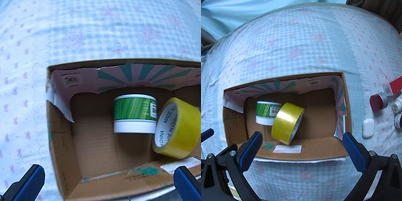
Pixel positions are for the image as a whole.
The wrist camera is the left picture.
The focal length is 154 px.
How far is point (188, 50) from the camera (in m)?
0.304
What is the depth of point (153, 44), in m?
0.295
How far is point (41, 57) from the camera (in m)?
0.267
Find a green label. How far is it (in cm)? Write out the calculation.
Position in the image: (134, 114)
Edge pixels: (114, 108), (156, 109)
Size in pixels = √((156 - 114)² + (109 - 108)²) = 42 px
Physical size ≈ 6.2 cm
Distance = focal length · physical size / size in pixels = 154 · 6.2 / 42 = 22.7 cm
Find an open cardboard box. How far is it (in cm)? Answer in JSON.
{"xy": [70, 142], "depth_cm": 22.9}
